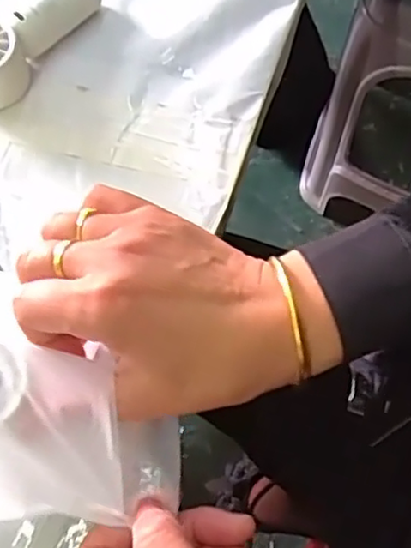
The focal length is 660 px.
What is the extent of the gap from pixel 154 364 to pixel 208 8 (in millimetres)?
262

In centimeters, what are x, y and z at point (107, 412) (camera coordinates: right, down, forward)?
(-4.3, 6.1, 29.2)

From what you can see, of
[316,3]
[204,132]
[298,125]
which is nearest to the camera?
[204,132]

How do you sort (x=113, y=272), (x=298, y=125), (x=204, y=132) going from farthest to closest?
(x=298, y=125) → (x=204, y=132) → (x=113, y=272)

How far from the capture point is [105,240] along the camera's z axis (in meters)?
0.30

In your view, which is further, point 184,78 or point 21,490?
point 184,78

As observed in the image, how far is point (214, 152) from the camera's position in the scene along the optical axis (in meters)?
0.39

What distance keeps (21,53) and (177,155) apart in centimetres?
11.8

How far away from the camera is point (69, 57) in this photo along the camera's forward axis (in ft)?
1.41

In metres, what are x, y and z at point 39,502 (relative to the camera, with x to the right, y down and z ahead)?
(-0.072, 0.100, 0.289)

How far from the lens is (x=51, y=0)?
0.41 m

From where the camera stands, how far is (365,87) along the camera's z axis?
909 mm

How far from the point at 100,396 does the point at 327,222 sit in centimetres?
92.3

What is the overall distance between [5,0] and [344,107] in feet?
2.02

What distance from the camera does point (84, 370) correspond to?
0.997ft

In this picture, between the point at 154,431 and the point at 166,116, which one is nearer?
the point at 154,431

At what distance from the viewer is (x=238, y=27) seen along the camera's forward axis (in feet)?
1.41

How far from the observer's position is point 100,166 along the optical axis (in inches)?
15.48

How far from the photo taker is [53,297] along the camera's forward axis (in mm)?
284

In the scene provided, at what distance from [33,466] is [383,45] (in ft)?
2.31

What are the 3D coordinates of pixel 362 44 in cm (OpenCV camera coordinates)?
(19.9, -29.1, 83.9)

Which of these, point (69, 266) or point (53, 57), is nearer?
point (69, 266)

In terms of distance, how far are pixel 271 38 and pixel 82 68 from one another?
121 millimetres
